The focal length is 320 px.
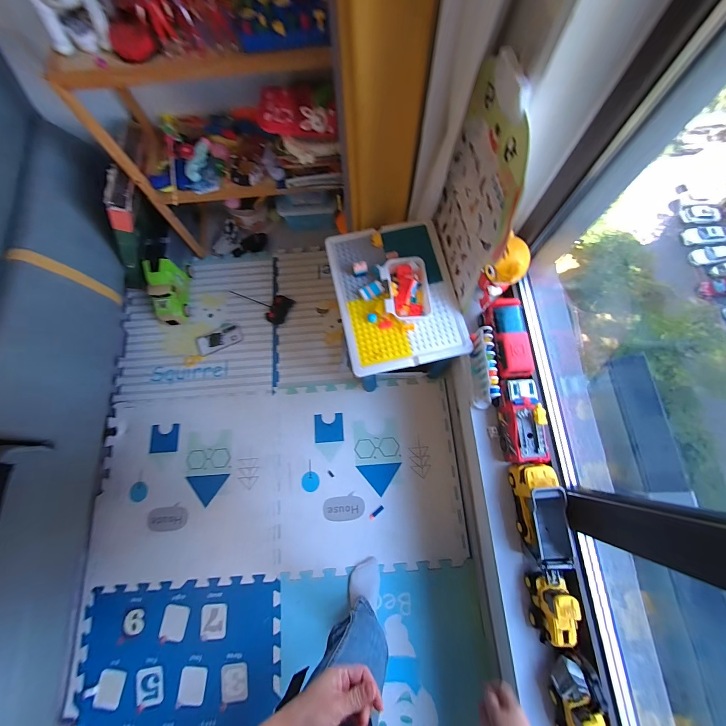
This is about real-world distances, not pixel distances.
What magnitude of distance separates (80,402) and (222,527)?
56.8cm

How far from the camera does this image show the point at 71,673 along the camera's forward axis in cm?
89.3

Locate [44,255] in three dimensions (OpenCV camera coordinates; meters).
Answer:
(-0.924, -0.311, 0.923)

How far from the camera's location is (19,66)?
838mm

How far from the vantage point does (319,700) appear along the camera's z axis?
15.11 inches

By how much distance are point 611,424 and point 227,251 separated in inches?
55.77

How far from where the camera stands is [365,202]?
0.861 meters

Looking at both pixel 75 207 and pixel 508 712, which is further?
pixel 75 207

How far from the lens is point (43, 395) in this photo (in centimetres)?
86.5

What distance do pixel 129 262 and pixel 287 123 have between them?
2.330 feet

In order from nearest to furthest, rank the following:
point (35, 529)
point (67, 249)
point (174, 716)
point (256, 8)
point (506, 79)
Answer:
point (506, 79) < point (256, 8) < point (35, 529) < point (174, 716) < point (67, 249)

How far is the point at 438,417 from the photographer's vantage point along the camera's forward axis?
3.553ft

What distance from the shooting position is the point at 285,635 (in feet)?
3.015

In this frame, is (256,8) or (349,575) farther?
(349,575)

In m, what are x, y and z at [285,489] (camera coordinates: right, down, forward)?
(-0.255, 0.412, 1.040)

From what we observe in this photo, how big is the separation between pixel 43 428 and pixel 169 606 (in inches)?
24.74

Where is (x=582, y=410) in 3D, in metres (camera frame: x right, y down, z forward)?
(0.498, 0.107, 0.723)

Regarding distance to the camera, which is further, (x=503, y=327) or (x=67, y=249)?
(x=67, y=249)

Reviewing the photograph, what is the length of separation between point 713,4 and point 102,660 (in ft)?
5.773

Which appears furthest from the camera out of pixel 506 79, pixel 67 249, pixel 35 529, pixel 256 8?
pixel 67 249

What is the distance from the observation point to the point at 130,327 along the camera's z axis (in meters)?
1.195

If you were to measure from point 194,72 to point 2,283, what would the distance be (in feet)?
2.337

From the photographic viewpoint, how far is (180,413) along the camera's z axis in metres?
1.108
